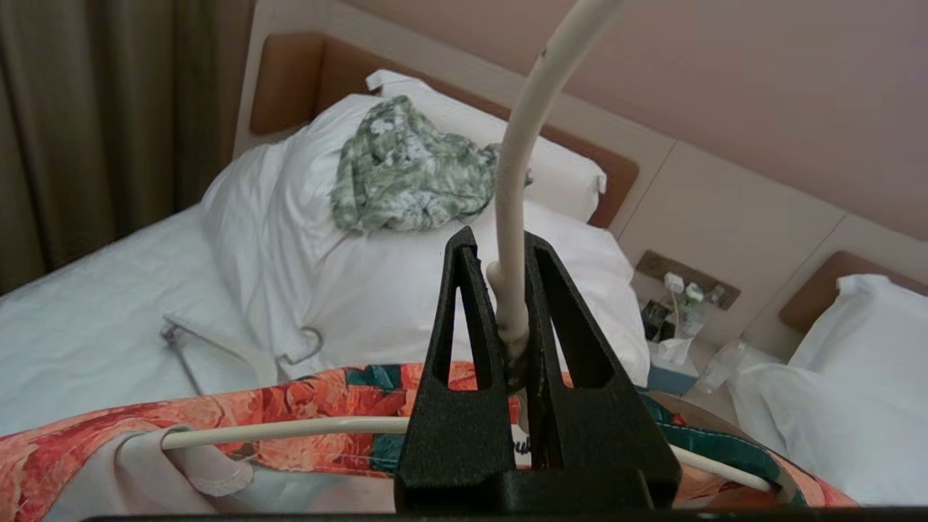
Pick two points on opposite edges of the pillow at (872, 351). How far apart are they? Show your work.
Physical size ≈ 31.2 cm
Edge pixels: (859, 387), (897, 285)
Size in pixels = √((897 - 859)² + (387 - 285)²) = 109 px
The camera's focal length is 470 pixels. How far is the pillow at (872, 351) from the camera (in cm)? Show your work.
Depth = focal length × physical size / size in pixels = 470 × 31.2 / 109 = 134.5 cm
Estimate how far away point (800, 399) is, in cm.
123.1
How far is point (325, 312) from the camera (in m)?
0.915
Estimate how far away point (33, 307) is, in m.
0.867
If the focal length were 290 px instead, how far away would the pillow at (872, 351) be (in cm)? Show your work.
Depth = focal length × physical size / size in pixels = 290 × 31.2 / 109 = 83.0 cm
